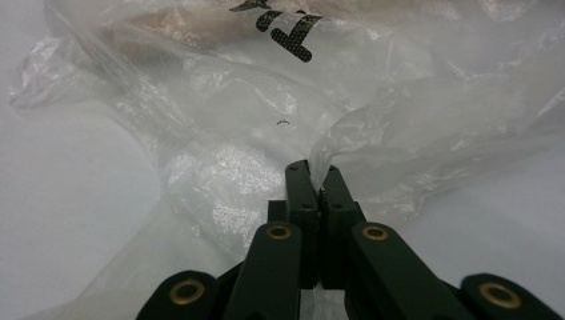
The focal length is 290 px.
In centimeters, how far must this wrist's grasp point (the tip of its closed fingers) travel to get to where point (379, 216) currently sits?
4.9

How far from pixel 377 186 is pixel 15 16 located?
0.718 ft

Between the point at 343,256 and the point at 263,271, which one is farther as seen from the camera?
the point at 343,256

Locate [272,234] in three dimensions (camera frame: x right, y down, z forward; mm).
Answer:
(-2, 18, 70)

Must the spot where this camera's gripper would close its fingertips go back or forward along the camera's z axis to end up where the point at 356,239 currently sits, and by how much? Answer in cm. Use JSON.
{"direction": "back", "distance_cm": 4.5}

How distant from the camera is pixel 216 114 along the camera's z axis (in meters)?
0.161

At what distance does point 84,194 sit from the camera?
13.9 centimetres

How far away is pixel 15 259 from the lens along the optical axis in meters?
0.120

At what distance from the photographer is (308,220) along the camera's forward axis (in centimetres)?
7.8

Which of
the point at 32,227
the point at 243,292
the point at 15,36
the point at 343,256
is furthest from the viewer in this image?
the point at 15,36

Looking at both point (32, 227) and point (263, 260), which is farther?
point (32, 227)

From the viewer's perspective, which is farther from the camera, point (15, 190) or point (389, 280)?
point (15, 190)

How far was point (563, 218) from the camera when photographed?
139 mm

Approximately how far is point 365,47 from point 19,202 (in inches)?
7.38

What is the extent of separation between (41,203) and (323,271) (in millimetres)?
131

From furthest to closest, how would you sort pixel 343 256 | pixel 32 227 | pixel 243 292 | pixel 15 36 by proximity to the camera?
pixel 15 36 → pixel 32 227 → pixel 343 256 → pixel 243 292

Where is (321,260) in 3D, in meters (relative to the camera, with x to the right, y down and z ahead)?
(0.011, 0.028, 0.081)

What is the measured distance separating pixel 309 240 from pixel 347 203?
0.57 inches

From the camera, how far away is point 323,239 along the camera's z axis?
0.080 metres

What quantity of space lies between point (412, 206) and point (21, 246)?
0.174 metres

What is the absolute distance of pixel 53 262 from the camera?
125 millimetres

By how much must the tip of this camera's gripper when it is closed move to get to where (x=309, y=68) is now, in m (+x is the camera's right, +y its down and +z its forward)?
(0.007, -0.060, 0.057)

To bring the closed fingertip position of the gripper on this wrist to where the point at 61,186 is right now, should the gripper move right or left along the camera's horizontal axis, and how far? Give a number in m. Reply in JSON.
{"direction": "left", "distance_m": 0.113}

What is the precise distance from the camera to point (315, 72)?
0.169 metres

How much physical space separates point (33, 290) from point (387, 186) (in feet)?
0.519

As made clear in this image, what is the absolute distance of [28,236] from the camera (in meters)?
0.125

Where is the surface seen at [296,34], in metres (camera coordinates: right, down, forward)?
(0.008, -0.074, 0.170)
